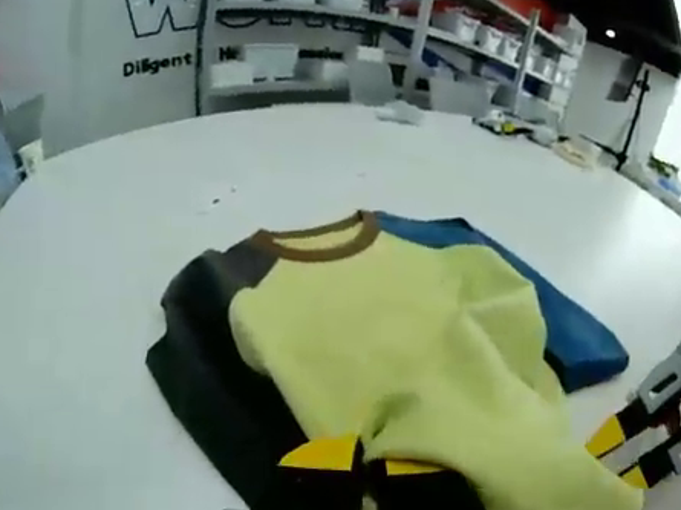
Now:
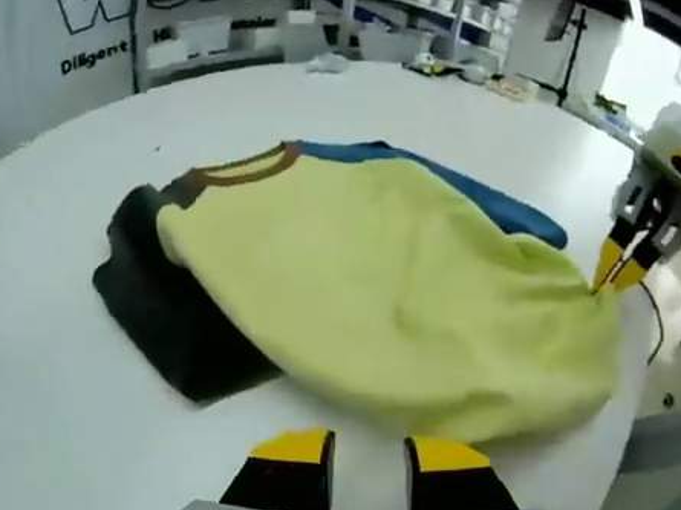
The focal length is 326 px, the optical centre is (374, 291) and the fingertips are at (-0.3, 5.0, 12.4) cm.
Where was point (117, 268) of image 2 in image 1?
[174, 352]
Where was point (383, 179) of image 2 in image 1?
[465, 272]
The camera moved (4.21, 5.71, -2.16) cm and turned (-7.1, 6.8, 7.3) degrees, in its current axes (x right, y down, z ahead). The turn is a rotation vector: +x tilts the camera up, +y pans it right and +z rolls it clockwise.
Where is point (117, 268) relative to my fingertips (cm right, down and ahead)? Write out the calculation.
In image 1: (174, 352)
Lens distortion: too large to triangulate
Depth by eye ≈ 19.0 cm
Right of the camera ≈ -19.5 cm
Down from the camera ≈ -1.7 cm
Offset = (right, down, depth) - fingertips = (-19.5, -1.7, 19.0) - (-0.3, 5.0, 12.4) = (-19.2, -6.7, 6.6) cm
Would the fingertips close on that exact spot? no
